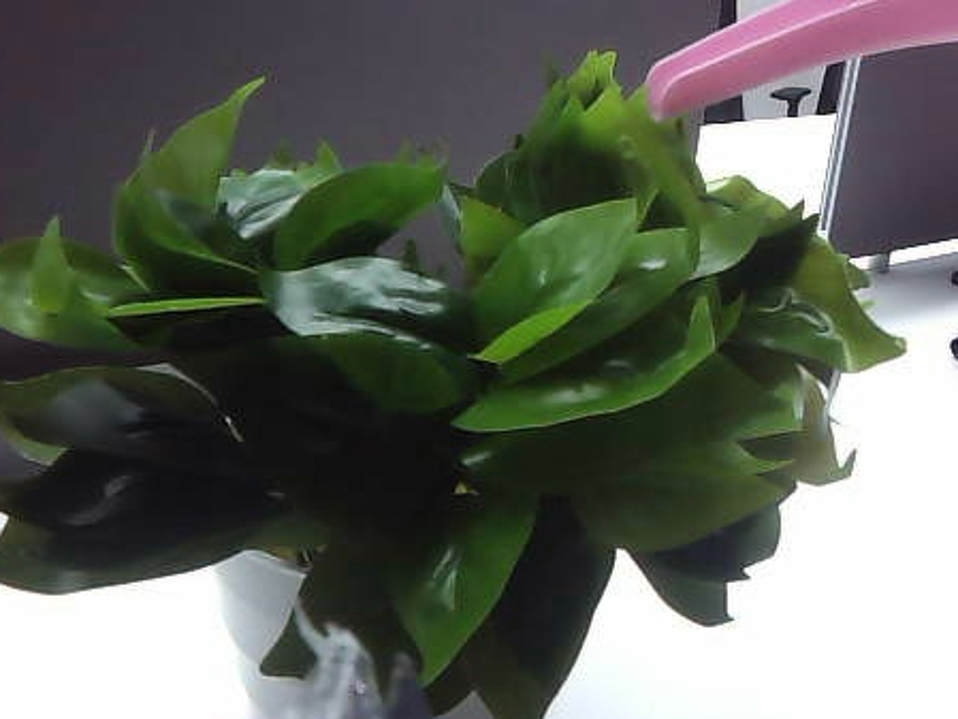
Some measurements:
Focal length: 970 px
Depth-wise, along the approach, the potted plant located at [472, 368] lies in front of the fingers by 6 in.
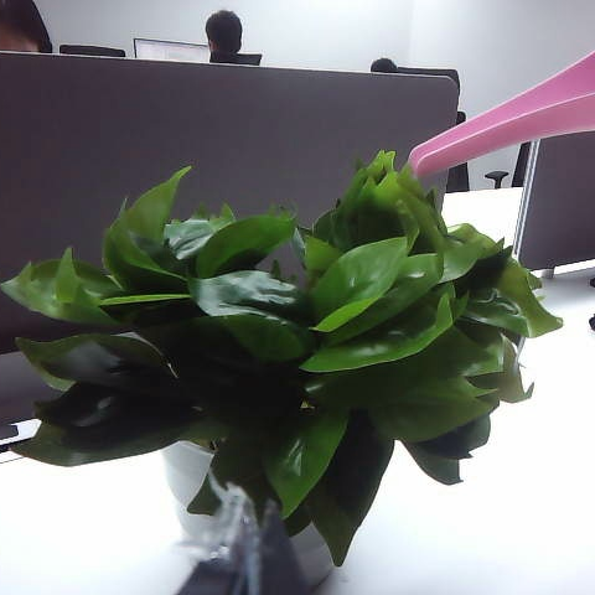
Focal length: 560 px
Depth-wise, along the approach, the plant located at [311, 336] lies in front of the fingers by 6 in.
